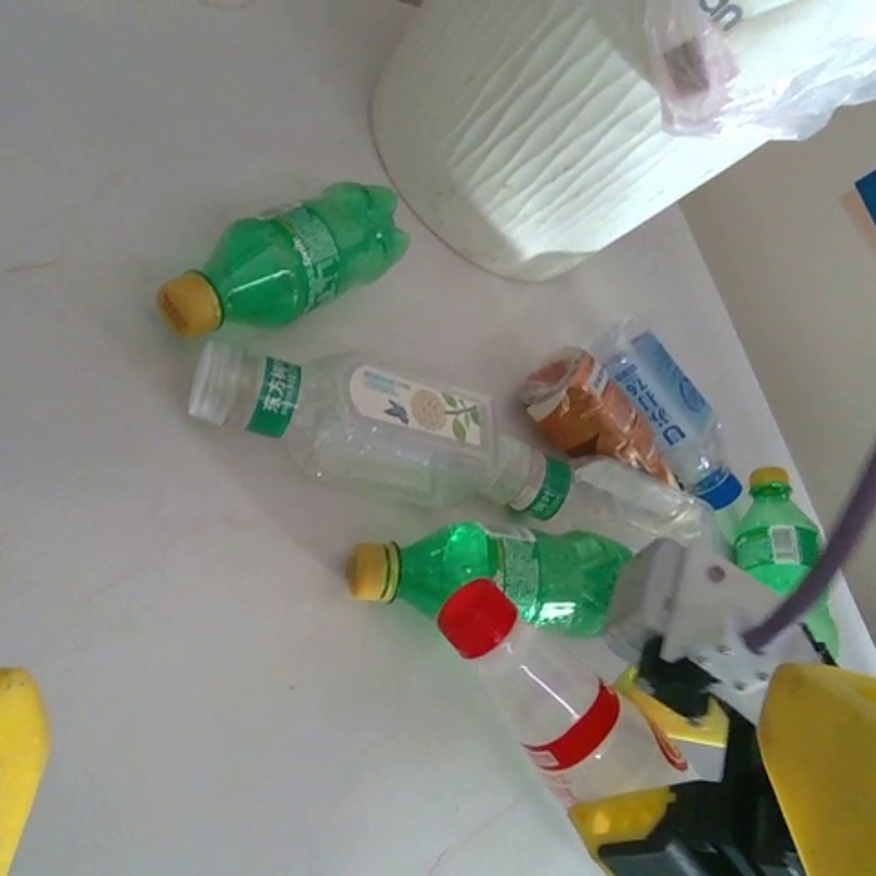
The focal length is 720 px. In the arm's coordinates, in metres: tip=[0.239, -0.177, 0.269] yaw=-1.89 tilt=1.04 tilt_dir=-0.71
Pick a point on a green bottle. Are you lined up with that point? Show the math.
Green bottle: at (281, 263)
Where the gripper would land if lowered straight down: (58, 772)
Gap right in the picture: about 0.053 m
Gap up in the picture: about 0.237 m
Picture right, in the arm's axes = (cos(yaw), sin(yaw)) = (cos(-1.89), sin(-1.89)) = (-0.314, -0.949)
Picture up, in the arm's axes = (-sin(yaw), cos(yaw)) = (0.949, -0.314)
Move = gap right * picture right + gap up * picture up = 0.053 * (-0.314, -0.949) + 0.237 * (0.949, -0.314) = (0.208, -0.125) m
Target = tip + move = (0.239, -0.177) + (0.208, -0.125) = (0.447, -0.302) m
Distance to move = sqrt(0.208^2 + (-0.125)^2) = 0.243 m
Lined up (within 0.02 m)? 0.243 >= 0.02, so no
